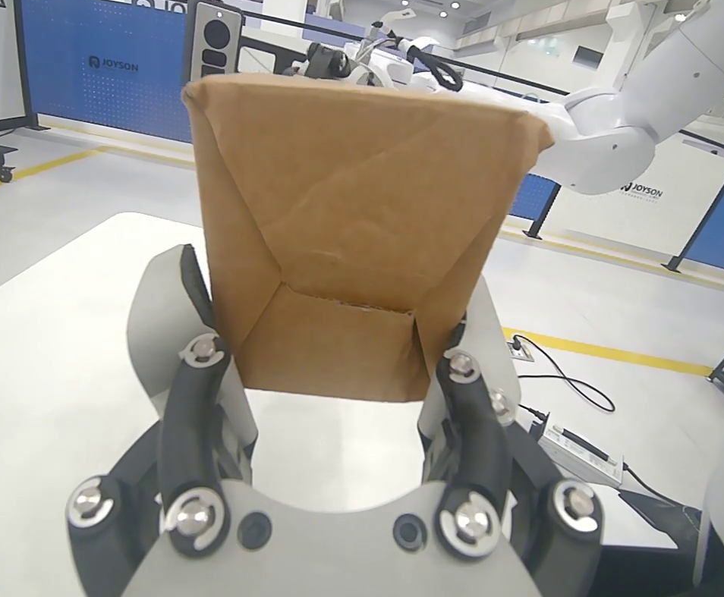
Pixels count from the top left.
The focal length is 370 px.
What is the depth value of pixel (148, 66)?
8.2 feet
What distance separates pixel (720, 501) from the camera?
1.2 feet
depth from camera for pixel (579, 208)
10.7 feet
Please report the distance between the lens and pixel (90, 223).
5.5 feet
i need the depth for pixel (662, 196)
10.4 feet
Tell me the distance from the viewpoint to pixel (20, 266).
4.2 feet
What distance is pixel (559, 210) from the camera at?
10.7 feet
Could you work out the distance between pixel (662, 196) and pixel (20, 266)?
14.6 feet
